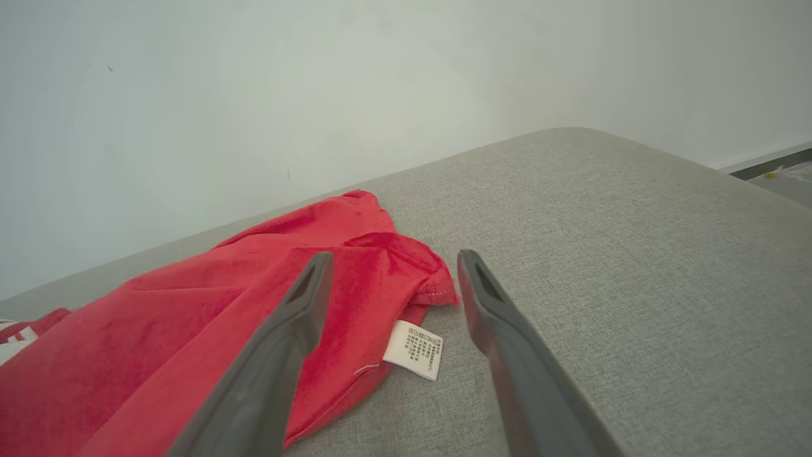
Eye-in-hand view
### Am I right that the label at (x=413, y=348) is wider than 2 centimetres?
yes

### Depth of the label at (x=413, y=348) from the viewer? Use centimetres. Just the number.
18.1

